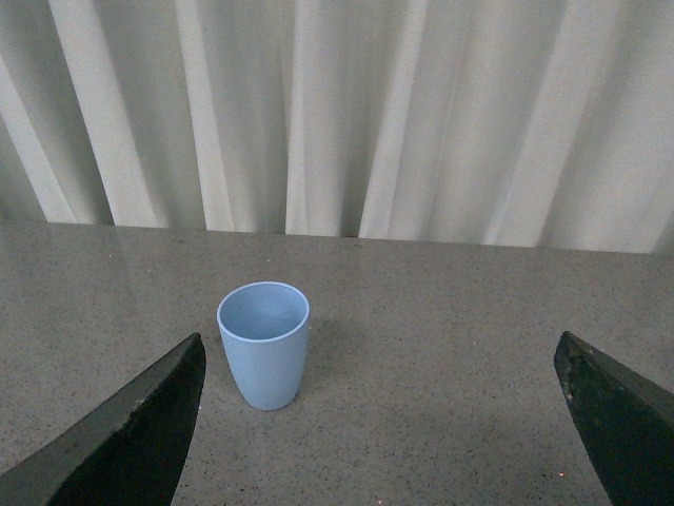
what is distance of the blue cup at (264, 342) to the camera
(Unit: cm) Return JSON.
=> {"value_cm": 33.0}
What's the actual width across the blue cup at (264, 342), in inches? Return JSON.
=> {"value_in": 2.8}
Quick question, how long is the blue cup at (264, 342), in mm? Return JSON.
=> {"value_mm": 120}
